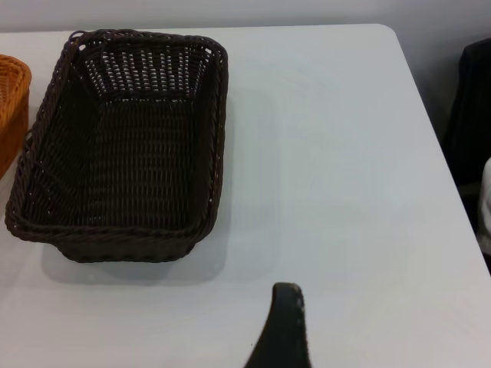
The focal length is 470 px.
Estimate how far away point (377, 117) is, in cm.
64.7
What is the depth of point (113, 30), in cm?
62.1
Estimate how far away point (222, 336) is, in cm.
47.1
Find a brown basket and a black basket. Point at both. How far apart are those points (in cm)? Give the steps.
Brown basket: at (11, 107), depth ~ 56.4 cm
Black basket: at (123, 146), depth ~ 60.9 cm
Offset in the image plane ~ 12.9 cm
Depth offset = 60.9 - 56.4 = 4.5 cm
Distance = sqrt(offset in the image plane**2 + depth offset**2) = sqrt(12.9**2 + 4.5**2) = 13.7 cm
